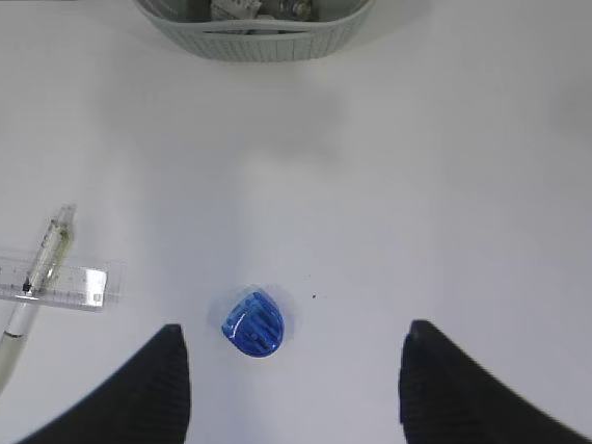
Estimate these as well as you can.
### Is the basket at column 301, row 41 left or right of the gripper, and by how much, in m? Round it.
0.01 m right

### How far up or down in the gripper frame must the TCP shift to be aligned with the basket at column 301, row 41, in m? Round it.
0.05 m up

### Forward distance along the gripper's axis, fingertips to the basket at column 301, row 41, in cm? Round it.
22 cm

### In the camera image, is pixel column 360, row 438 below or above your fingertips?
below

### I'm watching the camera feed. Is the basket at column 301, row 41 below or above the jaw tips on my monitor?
above

